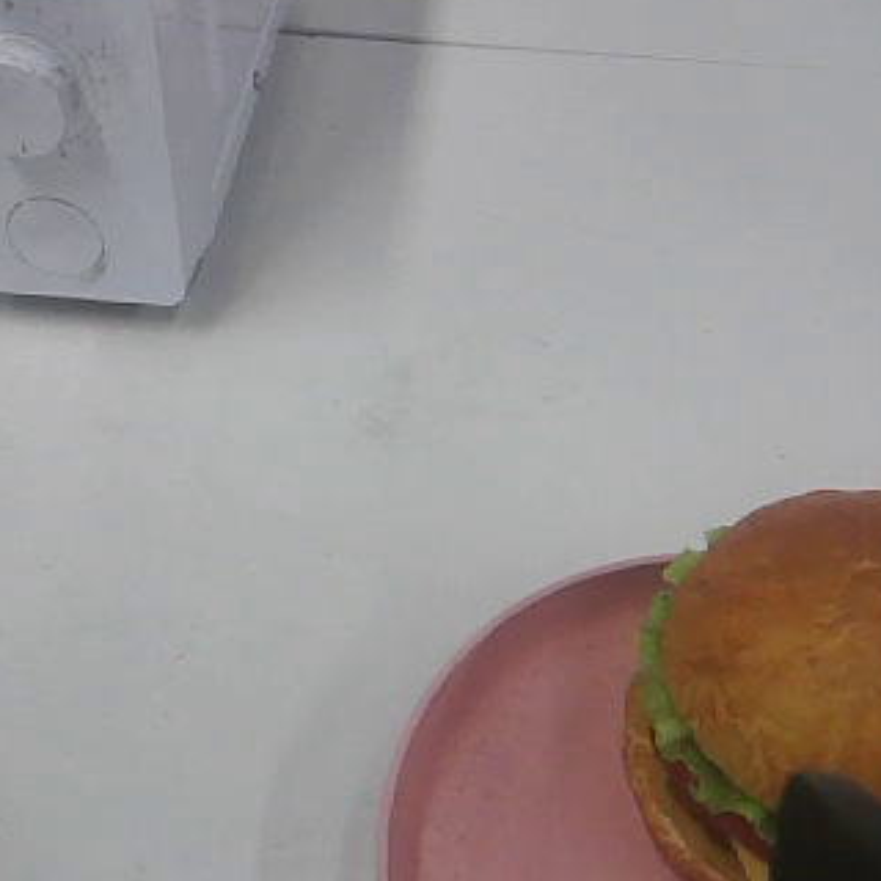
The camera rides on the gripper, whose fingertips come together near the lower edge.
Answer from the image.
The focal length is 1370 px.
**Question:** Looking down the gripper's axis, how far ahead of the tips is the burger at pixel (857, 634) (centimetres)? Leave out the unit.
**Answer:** 18.4

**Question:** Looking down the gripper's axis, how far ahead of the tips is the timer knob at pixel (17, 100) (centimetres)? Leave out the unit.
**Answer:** 37.3

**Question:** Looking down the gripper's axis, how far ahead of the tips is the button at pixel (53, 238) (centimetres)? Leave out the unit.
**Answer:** 41.9

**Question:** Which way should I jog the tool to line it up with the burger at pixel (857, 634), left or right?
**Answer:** right

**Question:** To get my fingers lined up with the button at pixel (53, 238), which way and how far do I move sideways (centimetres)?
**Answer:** left 11.7

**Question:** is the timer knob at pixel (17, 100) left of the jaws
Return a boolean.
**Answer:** True

